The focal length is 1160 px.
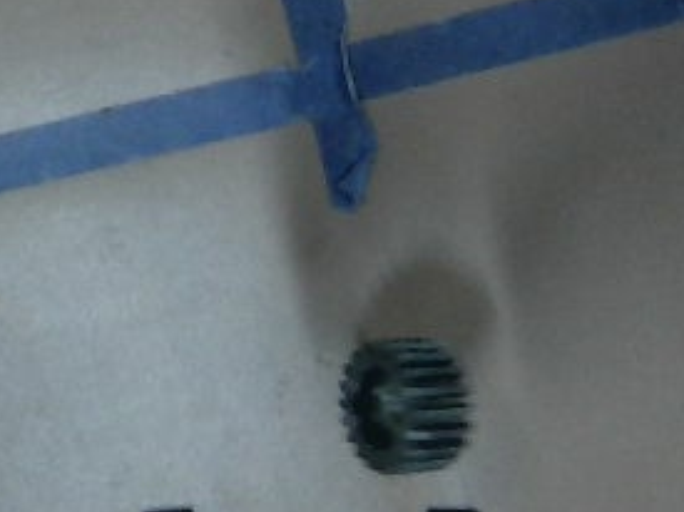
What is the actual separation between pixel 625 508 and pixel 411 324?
2.02 inches

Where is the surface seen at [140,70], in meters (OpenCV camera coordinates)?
(-0.035, -0.032, 0.196)

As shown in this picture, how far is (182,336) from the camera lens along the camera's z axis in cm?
20.9

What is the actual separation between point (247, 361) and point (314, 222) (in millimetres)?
29

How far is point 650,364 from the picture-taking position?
21.0 cm

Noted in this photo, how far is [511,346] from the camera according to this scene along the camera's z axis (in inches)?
8.25

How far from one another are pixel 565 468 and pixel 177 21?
10.5 cm

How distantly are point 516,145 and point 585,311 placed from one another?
0.032 m

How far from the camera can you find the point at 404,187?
20.2 cm

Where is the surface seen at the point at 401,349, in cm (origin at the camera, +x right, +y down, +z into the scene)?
(1.0, 1.6, 20.5)

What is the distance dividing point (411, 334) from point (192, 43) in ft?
0.210

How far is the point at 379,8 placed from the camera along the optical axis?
19.3 centimetres

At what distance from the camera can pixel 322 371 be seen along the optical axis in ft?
0.692

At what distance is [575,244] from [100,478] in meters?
0.096

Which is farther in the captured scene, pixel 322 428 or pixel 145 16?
pixel 322 428

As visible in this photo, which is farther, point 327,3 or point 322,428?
point 322,428

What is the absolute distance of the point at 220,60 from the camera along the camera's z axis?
19.5 cm

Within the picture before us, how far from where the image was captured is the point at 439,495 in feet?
0.712

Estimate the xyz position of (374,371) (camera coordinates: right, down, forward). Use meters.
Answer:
(0.005, 0.020, 0.203)

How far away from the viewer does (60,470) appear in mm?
217
